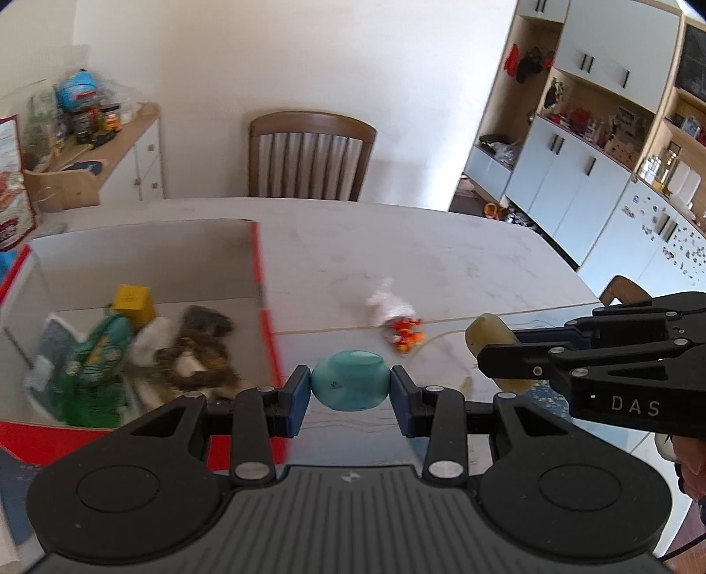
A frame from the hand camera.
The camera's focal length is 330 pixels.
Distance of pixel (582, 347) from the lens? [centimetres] 15.3 centimeters
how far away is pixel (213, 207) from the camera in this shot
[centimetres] 51.6 centimeters
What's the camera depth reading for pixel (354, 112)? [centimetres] 109.3 centimeters
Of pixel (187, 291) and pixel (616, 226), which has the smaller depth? pixel (187, 291)
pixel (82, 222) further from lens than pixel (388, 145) no
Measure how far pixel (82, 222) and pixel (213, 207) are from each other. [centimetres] 24.9 centimeters
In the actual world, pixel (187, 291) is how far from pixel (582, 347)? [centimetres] 37.4 centimeters
